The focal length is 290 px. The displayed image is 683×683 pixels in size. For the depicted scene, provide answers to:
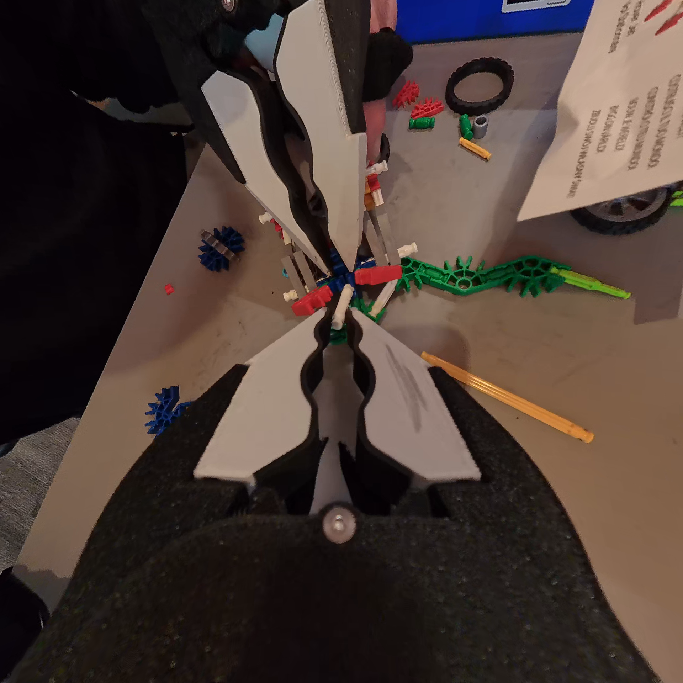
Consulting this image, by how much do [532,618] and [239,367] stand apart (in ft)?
0.29

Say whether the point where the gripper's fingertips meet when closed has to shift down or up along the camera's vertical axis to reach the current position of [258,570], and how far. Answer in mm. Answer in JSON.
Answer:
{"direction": "down", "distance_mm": 51}

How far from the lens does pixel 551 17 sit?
0.20 m

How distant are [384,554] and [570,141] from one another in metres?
0.13

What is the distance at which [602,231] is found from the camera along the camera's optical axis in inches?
6.48

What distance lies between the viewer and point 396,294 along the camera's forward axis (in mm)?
191

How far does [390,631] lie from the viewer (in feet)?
0.13

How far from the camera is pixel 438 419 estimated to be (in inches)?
3.02

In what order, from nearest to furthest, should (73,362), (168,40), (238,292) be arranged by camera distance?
(168,40) < (238,292) < (73,362)

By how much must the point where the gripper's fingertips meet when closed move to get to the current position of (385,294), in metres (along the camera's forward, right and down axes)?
(0.024, 0.026, -0.014)

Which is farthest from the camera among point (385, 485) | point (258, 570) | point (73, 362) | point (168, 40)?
point (73, 362)

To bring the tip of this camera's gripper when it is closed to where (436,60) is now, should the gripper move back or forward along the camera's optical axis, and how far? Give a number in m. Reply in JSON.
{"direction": "forward", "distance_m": 0.081}

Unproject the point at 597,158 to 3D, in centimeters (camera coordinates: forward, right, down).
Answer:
(8.1, 7.2, -5.2)

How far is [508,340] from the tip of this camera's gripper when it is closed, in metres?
0.10

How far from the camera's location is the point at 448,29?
0.22 m

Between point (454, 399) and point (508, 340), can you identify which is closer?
point (454, 399)

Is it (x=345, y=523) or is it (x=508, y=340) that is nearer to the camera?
(x=345, y=523)

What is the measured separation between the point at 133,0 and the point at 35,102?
12.2cm

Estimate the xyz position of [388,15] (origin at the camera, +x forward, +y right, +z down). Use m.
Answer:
(0.144, 0.024, -0.164)

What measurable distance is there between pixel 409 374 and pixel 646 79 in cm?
10.6

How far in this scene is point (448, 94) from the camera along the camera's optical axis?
0.21 m

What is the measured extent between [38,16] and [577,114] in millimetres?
389

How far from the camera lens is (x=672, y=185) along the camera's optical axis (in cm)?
15.4

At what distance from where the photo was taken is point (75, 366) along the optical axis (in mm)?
271

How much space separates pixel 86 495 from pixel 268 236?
0.786 feet

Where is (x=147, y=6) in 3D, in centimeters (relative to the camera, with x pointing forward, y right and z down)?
(11.9, -8.1, -14.0)

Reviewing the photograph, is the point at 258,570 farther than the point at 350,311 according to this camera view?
No
